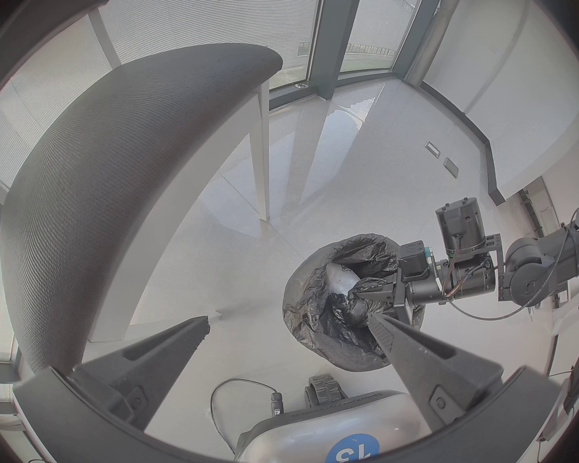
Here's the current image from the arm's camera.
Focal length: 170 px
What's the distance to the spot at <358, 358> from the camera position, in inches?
8 in
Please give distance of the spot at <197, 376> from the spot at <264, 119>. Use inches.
25 in
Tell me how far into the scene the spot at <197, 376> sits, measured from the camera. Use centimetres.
35 cm
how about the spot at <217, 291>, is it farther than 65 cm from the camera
no
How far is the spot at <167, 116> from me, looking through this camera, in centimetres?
8 cm
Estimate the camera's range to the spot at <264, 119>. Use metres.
0.23 m
